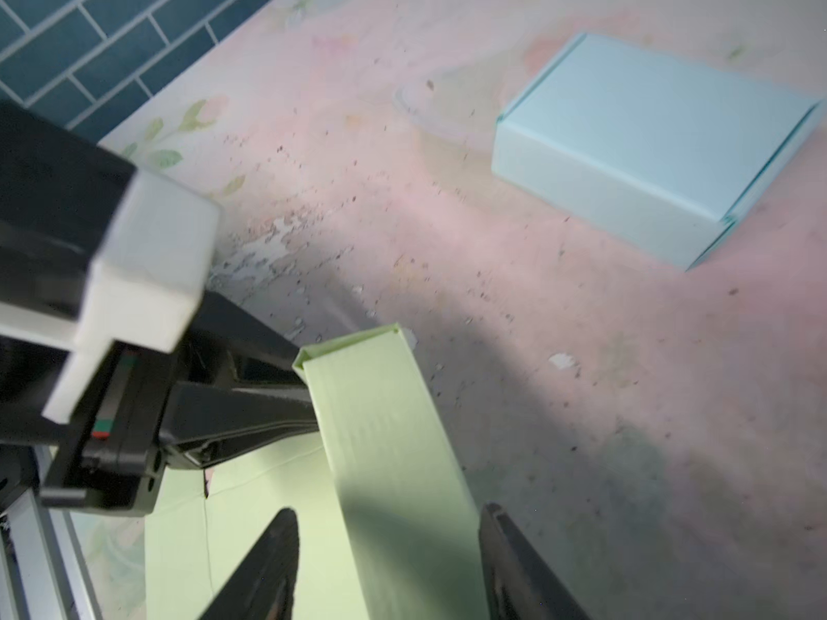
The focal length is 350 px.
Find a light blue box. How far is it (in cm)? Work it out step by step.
Location: (652, 143)
Edge pixels: (537, 76), (764, 189)
Apparent size = √((764 - 537)² + (189 - 76)²) = 254 px
Physical size ≈ 15.1 cm
Depth = focal length × physical size / apparent size = 350 × 15.1 / 254 = 20.8 cm
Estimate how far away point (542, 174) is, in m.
0.248
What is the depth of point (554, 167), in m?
0.238
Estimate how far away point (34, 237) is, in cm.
6.6
